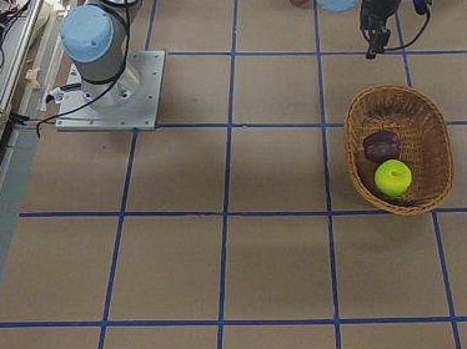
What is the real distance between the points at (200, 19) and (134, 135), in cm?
42.5
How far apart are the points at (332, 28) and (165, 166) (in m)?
0.63
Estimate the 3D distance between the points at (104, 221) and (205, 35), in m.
0.60
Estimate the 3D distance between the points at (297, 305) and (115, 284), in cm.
39.1
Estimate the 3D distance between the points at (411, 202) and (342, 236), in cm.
17.8
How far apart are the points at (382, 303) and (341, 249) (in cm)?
13.9
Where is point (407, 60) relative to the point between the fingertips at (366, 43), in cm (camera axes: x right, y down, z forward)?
15.7, 0.1, 21.2
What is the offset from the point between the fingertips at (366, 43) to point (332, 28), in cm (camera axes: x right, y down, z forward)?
-4.3, -10.6, 27.5
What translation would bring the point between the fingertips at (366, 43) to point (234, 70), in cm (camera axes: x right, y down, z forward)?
-32.5, 3.1, 19.7
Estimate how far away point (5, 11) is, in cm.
228.8
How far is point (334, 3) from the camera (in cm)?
77.4
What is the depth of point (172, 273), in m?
1.00
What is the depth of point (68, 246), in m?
1.03
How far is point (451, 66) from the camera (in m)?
1.27
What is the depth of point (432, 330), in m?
0.93
